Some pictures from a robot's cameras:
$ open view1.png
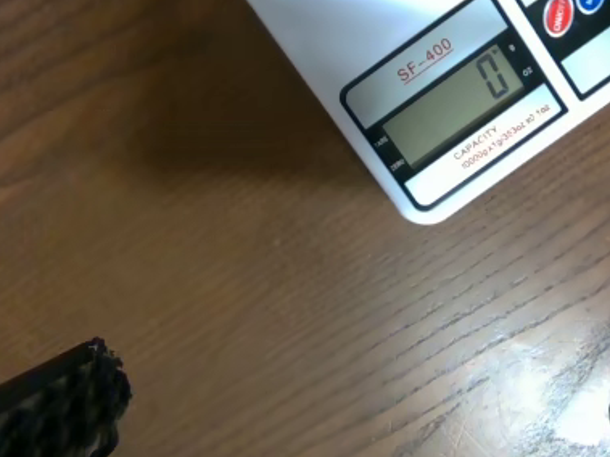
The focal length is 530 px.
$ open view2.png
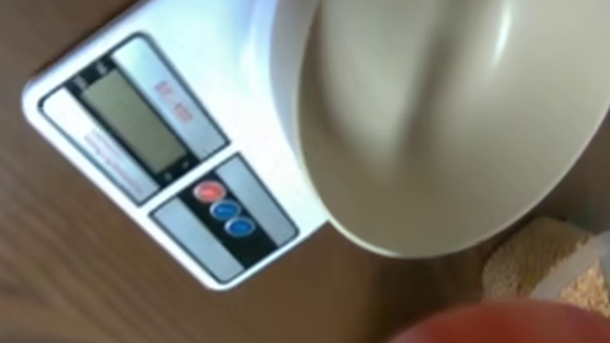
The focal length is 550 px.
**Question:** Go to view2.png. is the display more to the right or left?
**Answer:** Left.

